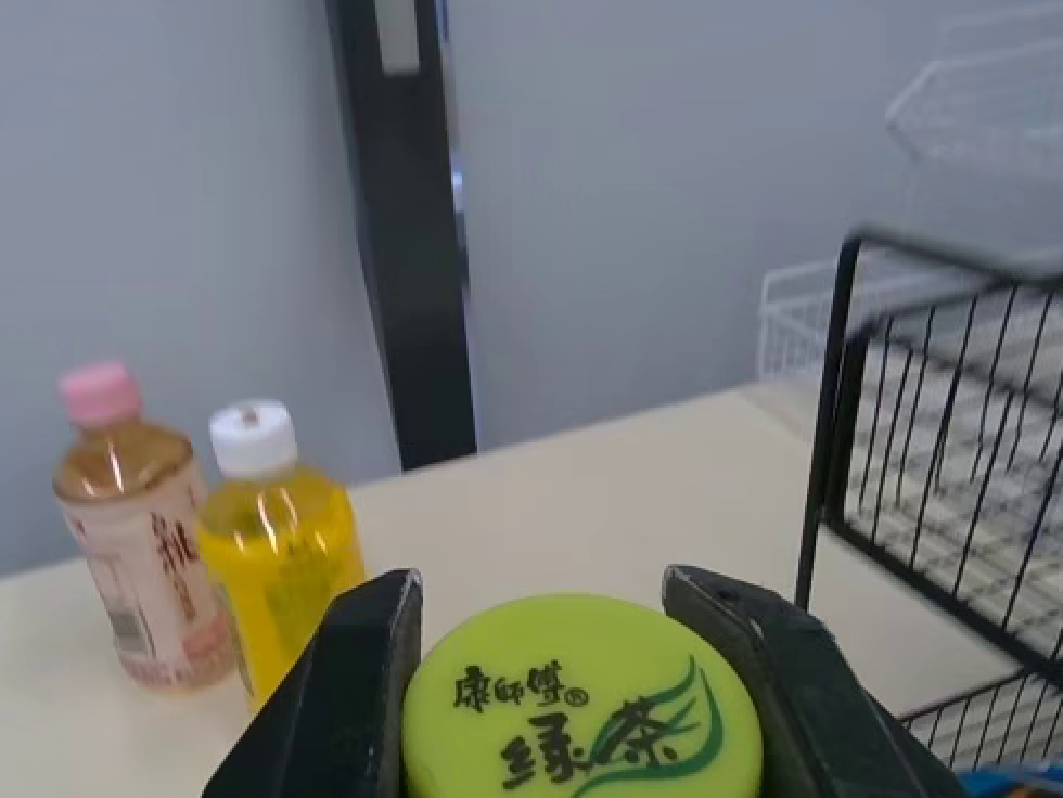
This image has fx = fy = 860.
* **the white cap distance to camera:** 12 inches.
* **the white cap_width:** 1 inch.
